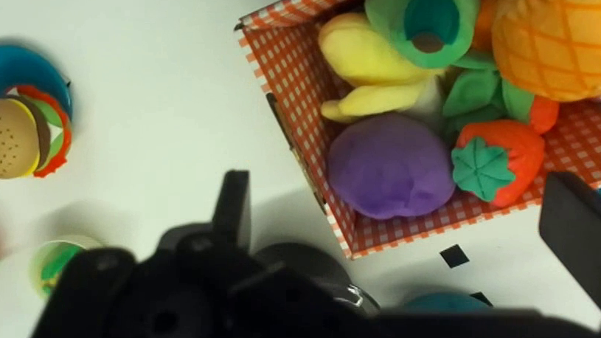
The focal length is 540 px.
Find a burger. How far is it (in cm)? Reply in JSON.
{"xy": [15, 132], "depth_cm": 41.5}
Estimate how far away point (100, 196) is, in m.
0.502
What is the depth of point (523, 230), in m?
0.456
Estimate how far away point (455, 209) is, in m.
0.360
